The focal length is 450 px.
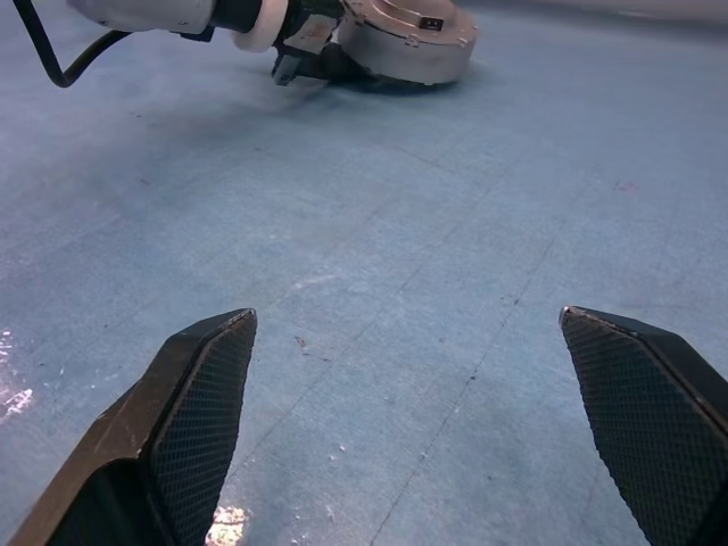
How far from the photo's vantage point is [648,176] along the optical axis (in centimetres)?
22.2

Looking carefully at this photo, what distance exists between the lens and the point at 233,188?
212 millimetres

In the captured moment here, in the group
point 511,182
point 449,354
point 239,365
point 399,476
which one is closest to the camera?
point 239,365

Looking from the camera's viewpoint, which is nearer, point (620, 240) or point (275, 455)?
point (275, 455)

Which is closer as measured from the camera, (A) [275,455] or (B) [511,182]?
(A) [275,455]

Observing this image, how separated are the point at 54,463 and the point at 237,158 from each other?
0.525 ft

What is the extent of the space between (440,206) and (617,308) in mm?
83

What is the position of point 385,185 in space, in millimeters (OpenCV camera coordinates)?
(13, -41, 215)

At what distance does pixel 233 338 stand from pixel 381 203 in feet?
0.424

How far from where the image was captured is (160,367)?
0.071m

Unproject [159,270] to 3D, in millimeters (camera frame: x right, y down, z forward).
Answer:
(-75, 0, 170)

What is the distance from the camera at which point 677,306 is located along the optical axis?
15.9cm

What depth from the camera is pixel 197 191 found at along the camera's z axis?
0.210m

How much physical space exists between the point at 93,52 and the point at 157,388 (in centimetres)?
26.7

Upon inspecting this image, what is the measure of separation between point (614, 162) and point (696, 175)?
0.124ft

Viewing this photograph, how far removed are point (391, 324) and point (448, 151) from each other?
0.123 metres

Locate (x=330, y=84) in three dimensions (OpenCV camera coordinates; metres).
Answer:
(-0.019, -0.128, 0.309)

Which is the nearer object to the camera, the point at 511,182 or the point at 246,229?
the point at 246,229

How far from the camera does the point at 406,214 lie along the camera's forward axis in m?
0.199

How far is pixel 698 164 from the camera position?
0.231 meters

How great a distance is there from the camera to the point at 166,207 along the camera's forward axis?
20.0cm

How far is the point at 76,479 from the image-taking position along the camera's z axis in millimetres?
56

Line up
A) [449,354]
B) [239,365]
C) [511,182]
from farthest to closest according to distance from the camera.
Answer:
[511,182]
[449,354]
[239,365]
